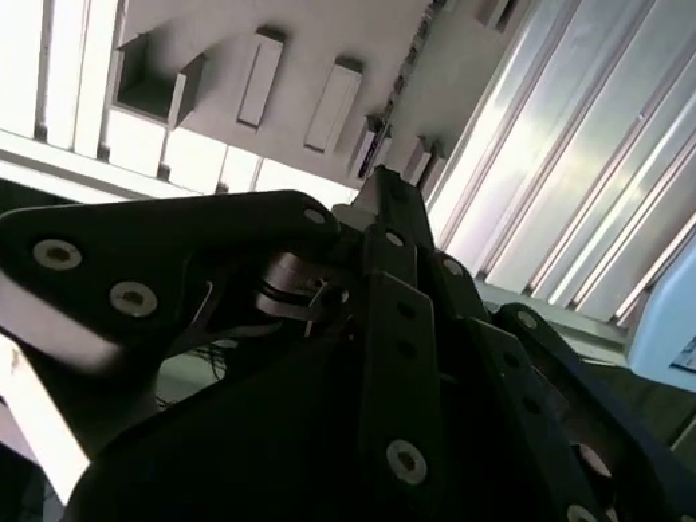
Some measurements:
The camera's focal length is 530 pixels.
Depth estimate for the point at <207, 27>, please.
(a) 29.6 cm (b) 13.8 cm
a
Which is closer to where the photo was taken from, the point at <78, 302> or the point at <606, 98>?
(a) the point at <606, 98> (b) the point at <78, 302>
b
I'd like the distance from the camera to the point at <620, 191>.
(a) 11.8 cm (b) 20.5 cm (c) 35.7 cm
c
